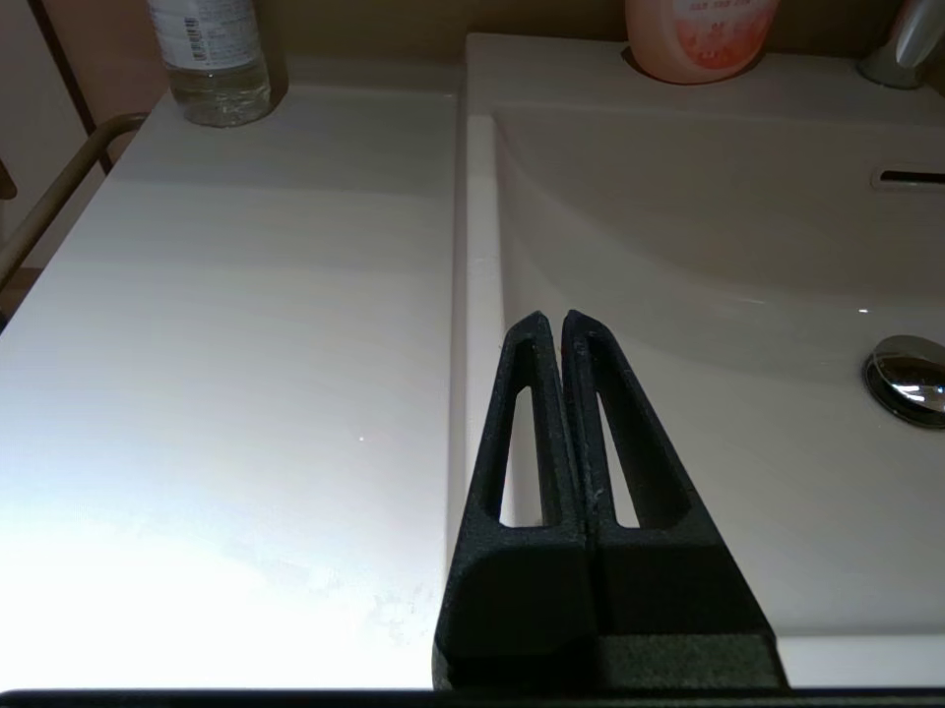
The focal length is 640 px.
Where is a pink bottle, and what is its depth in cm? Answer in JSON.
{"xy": [697, 37], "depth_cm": 40.2}
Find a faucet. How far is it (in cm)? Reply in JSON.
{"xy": [894, 65], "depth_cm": 44.1}
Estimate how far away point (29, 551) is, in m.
0.249
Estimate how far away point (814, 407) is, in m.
0.409
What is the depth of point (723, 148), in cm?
41.5
